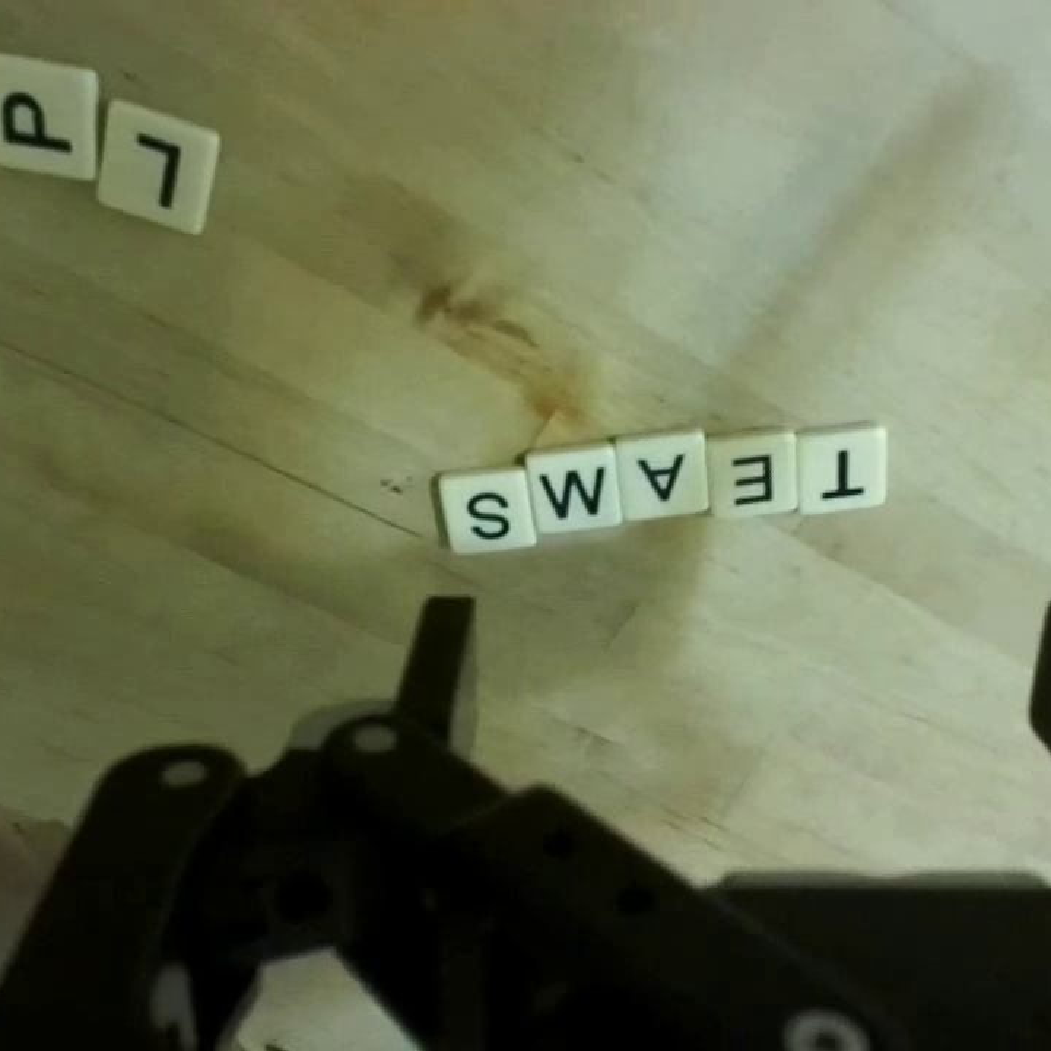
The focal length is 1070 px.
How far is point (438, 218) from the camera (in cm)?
20.0
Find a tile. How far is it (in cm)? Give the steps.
Pixel: (156, 151)
Endpoints: (104, 151), (212, 184)
Apparent size = sqrt((212 - 104)^2 + (184 - 151)^2) = 113 px
Physical size: about 1.9 cm
Depth = focal length * physical size / apparent size = 1070 * 1.9 / 113 = 18.0 cm
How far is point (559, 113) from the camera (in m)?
0.192
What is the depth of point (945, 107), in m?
0.193
